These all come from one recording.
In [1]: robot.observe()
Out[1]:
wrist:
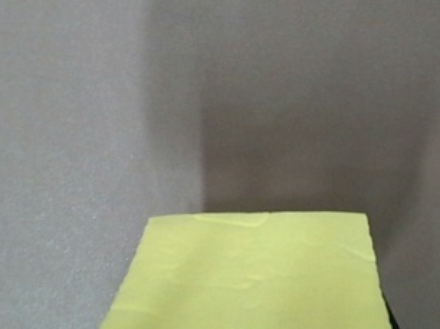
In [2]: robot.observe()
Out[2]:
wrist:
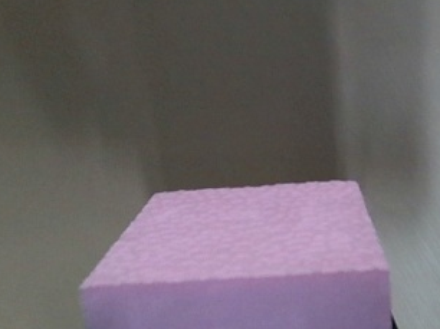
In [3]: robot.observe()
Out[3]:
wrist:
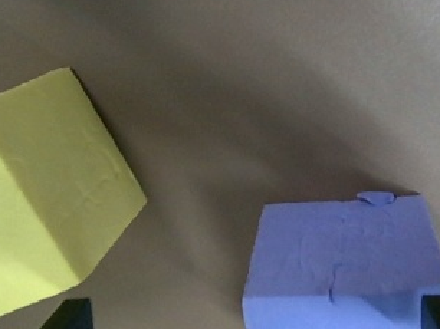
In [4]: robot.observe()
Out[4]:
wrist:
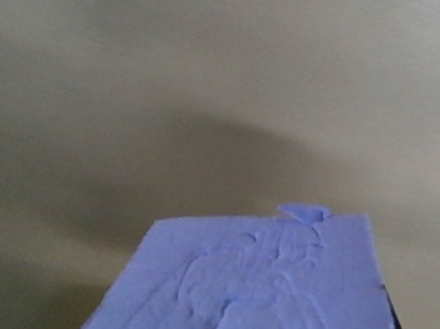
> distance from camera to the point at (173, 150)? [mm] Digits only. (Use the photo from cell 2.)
195
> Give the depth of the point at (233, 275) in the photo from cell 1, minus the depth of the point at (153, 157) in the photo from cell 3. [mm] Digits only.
-87
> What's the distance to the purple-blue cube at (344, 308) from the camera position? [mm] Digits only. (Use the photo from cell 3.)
154
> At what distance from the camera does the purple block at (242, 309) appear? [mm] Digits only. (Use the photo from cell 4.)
115
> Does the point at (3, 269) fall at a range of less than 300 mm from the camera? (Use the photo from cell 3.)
Yes
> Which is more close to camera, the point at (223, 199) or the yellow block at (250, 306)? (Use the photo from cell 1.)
yellow block at (250, 306)
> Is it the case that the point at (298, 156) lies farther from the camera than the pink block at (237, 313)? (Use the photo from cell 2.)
Yes
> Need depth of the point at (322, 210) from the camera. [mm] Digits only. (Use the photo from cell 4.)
155
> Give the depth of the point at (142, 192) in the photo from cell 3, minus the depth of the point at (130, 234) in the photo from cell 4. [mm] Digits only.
-39
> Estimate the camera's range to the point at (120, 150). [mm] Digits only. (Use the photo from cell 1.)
200
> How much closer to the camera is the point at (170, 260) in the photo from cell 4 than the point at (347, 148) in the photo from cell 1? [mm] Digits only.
60
